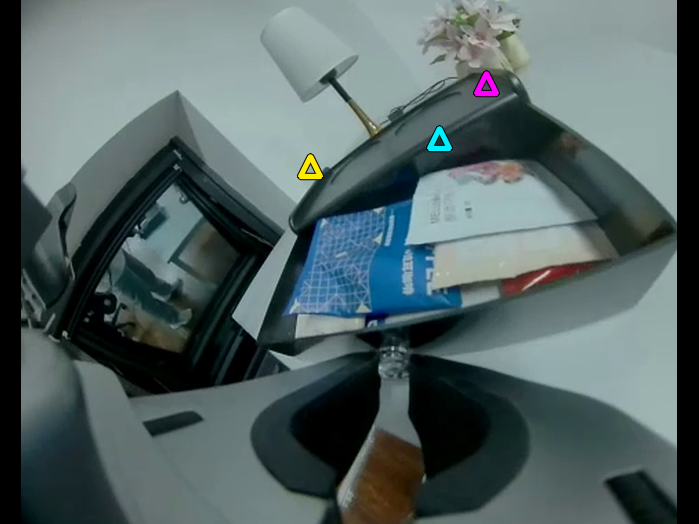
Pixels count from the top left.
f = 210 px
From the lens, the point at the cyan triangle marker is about 0.116 metres away.
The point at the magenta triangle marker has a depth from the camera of 0.114 metres.
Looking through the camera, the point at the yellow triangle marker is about 0.766 metres away.
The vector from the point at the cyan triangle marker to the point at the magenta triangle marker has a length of 0.084 metres.
